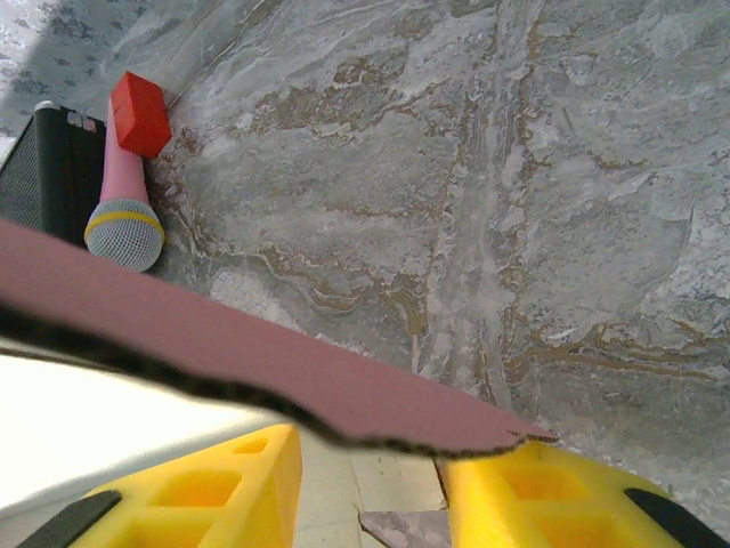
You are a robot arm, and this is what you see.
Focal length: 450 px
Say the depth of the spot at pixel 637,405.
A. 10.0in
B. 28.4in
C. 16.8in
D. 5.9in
D
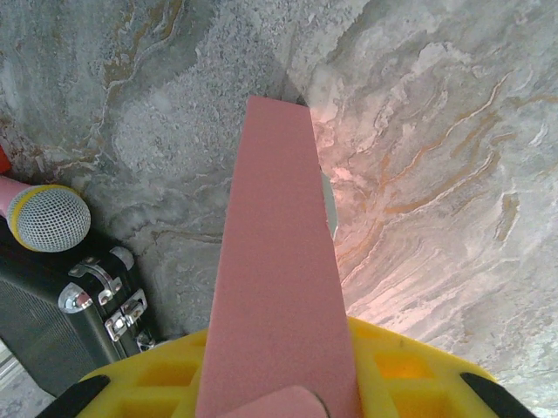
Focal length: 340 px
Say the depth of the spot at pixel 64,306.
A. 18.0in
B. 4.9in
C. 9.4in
C
